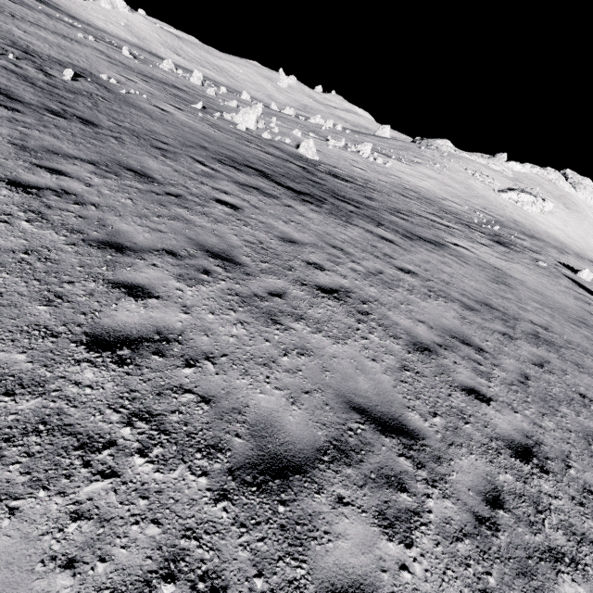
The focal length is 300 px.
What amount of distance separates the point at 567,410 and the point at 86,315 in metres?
8.66

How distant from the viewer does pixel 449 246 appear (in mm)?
15852

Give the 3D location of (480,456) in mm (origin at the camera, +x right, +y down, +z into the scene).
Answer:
(2498, 2171, 4027)

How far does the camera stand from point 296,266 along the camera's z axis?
6707mm

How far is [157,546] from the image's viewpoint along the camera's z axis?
6.90 ft

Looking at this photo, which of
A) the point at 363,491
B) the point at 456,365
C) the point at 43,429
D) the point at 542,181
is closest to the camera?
the point at 43,429

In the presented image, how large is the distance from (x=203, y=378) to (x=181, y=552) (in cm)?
156

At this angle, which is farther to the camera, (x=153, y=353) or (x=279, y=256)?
(x=279, y=256)

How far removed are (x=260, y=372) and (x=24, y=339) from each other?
2.46m

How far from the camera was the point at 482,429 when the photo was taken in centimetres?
451

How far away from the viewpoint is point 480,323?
819 cm

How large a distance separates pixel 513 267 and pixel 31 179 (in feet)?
72.5

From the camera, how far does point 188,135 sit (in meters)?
13.5

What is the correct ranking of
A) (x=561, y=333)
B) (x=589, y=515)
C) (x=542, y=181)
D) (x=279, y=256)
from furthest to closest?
(x=542, y=181) → (x=561, y=333) → (x=279, y=256) → (x=589, y=515)

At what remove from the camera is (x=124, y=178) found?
706 cm

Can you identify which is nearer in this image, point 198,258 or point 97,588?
point 97,588

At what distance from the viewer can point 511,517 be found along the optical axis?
3422 millimetres

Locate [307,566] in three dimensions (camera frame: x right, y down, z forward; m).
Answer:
(0.08, 2.13, 2.33)

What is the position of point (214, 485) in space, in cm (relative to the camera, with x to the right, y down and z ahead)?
(-70, 162, 255)

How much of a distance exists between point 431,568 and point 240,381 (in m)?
2.52

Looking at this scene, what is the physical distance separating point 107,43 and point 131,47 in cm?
1130

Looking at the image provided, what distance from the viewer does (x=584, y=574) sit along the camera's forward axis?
10.4 feet

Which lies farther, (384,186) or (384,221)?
(384,186)
